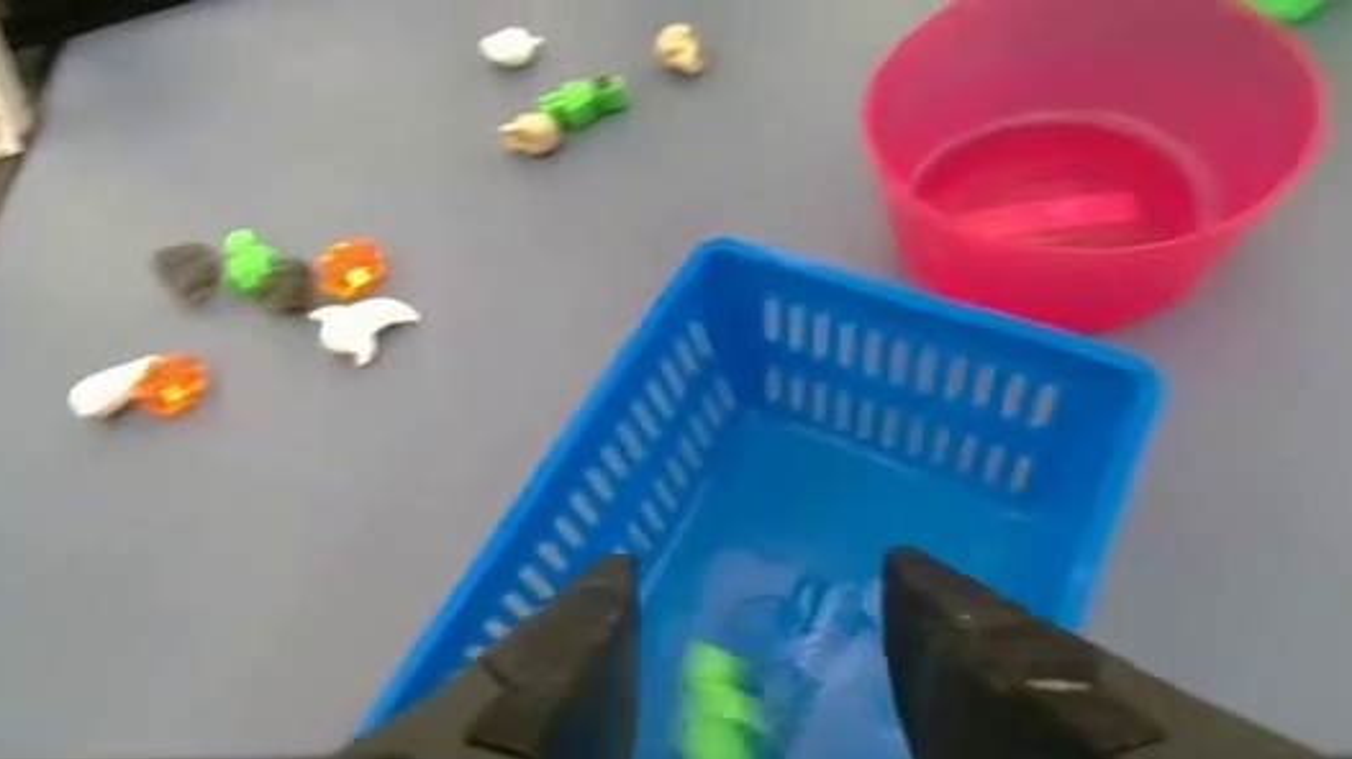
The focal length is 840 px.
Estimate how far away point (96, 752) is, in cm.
24.1
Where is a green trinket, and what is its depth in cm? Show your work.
Pixel: (722, 714)
Endpoints: (679, 719), (766, 723)
Apparent size = √((766 − 679)² + (723 − 719)²) = 87 px
Physical size ≈ 2.1 cm
Depth = focal length × physical size / apparent size = 840 × 2.1 / 87 = 20.3 cm
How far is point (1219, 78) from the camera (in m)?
0.246
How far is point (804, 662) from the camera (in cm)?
21.0
